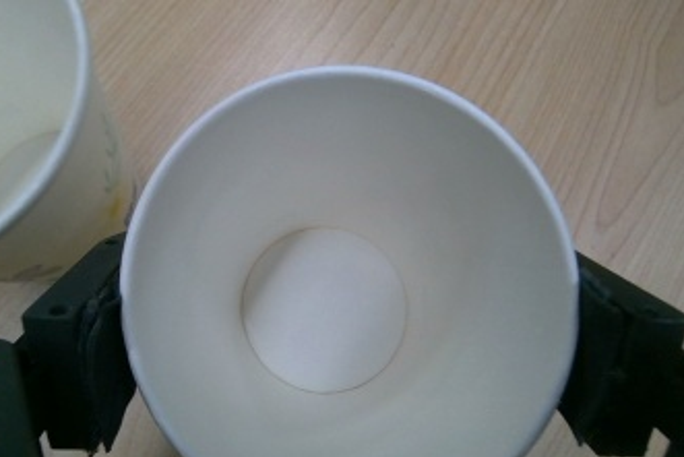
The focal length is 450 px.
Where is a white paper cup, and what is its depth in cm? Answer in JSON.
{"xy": [350, 265], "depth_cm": 13.8}
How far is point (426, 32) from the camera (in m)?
0.174
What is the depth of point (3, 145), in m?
0.152
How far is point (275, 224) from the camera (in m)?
0.128
